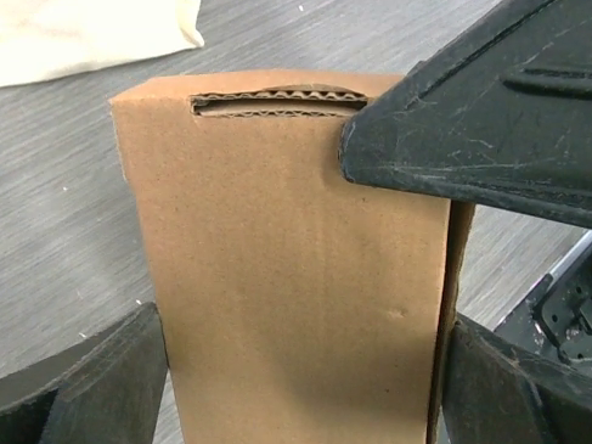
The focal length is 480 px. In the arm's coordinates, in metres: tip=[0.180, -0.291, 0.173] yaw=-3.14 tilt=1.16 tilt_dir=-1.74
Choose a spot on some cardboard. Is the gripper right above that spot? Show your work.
Cardboard: at (304, 281)
Where the gripper would land: (301, 317)
Offset right in the picture ≈ -0.010 m
Offset up in the picture ≈ 0.005 m
Picture right, in the arm's axes = (cos(yaw), sin(yaw)) = (cos(-3.14), sin(-3.14)) = (-1.000, -0.002)
Picture up, in the arm's axes = (-sin(yaw), cos(yaw)) = (0.002, -1.000)
Move = offset right × picture right + offset up × picture up = -0.010 × (-1.000, -0.002) + 0.005 × (0.002, -1.000) = (0.010, -0.005) m
New position = tip + move = (0.180, -0.291) + (0.010, -0.005) = (0.190, -0.296) m
Distance to move = √(0.010² + (-0.005)²) = 0.011 m
Lined up (within 0.02 m)? 0.011 < 0.02, so yes
